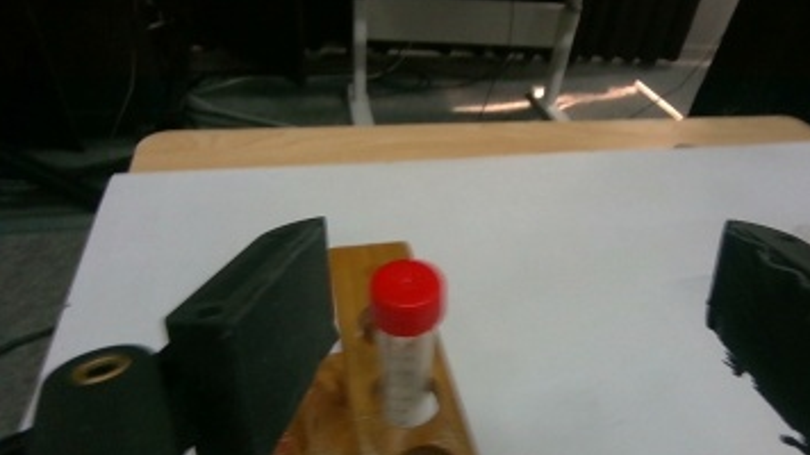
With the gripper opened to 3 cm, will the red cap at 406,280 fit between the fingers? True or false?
true
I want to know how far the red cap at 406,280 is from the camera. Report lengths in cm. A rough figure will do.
about 13 cm
